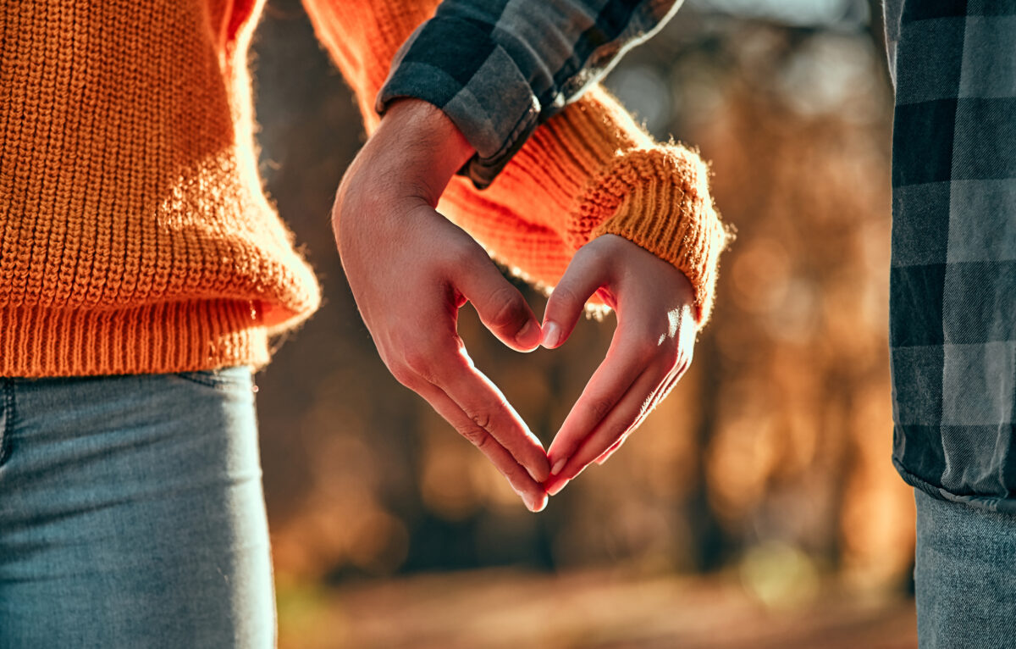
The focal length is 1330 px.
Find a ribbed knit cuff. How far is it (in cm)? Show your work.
Position in the image: (657, 213)
Opposite edges: (603, 171), (716, 260)
Span in pixels = √((716 − 603)² + (260 − 171)²) = 144 px
Real span ≈ 6.7 cm
Depth = focal length × real span / span in pixels = 1330 × 6.7 / 144 = 61.9 cm
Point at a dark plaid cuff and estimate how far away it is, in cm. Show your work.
Position in the image: (466, 90)
Opposite edges: (413, 33), (519, 146)
Span in pixels = √((519 − 413)² + (146 − 33)²) = 155 px
Real span ≈ 7.4 cm
Depth = focal length × real span / span in pixels = 1330 × 7.4 / 155 = 63.5 cm
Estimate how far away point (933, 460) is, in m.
0.54
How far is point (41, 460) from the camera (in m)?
0.60
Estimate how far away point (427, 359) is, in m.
0.56
